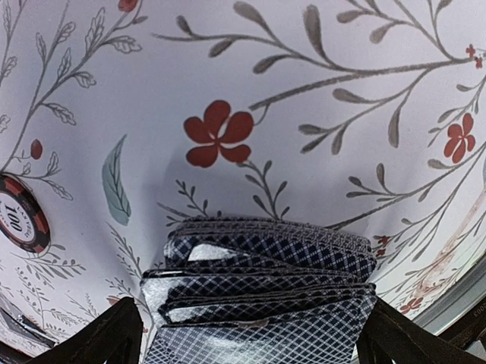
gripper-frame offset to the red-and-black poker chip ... 94 millimetres left, 36 millimetres up, 4 millimetres forward.
